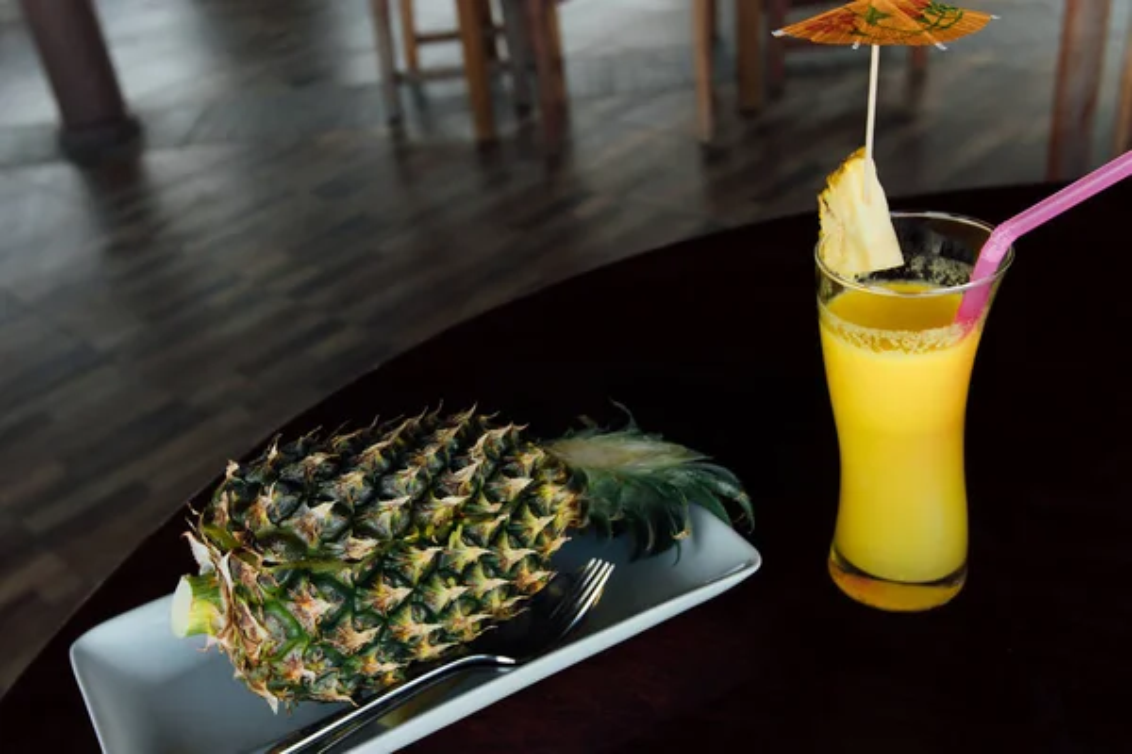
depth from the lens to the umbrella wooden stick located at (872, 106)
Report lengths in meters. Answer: Depth: 0.651 m.
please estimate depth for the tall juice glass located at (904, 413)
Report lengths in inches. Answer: I'd say 28.1 in.
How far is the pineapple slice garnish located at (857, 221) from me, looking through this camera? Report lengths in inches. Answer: It's about 26.4 in away.
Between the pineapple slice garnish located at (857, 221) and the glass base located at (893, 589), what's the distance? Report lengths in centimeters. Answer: Straight line: 16.0 cm.
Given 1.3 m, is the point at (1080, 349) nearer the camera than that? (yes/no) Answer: Yes.
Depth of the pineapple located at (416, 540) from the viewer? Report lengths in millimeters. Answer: Roughly 708 mm.
